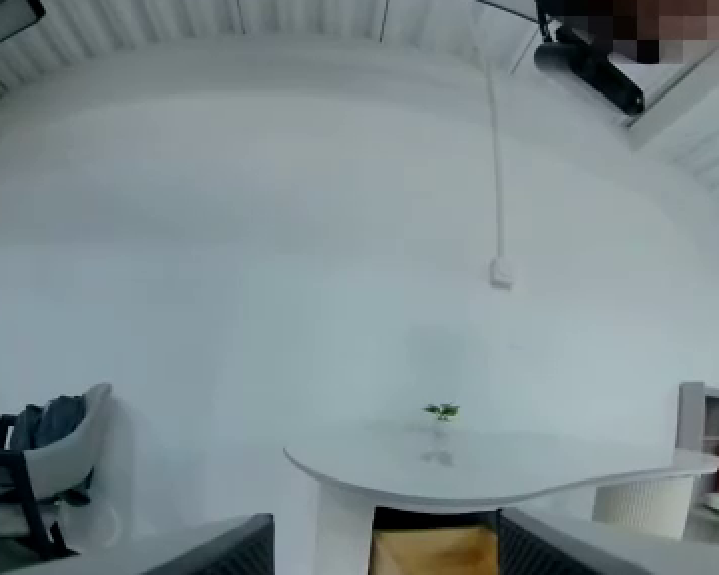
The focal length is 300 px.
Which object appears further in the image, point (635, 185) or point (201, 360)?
point (635, 185)

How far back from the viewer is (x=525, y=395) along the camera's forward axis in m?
0.915

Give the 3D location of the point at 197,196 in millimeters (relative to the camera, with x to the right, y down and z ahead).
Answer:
(-596, -357, 1078)

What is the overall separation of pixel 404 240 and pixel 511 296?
0.435 meters

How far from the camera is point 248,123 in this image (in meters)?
1.197

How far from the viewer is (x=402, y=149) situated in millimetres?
1194

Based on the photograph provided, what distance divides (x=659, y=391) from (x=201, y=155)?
2219 millimetres

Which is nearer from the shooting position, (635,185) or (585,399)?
(585,399)

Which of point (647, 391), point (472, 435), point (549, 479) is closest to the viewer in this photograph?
point (549, 479)

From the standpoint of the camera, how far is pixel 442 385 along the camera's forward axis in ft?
2.985

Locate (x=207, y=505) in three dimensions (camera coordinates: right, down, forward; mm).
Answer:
(-501, 661, 742)

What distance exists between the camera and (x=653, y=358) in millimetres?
1005

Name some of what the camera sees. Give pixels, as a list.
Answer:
- dark chair [31, 483]

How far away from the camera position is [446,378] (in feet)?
3.010

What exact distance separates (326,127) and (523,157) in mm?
852

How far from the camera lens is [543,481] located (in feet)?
1.116

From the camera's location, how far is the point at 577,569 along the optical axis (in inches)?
1.72

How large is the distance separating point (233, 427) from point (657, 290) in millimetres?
1939
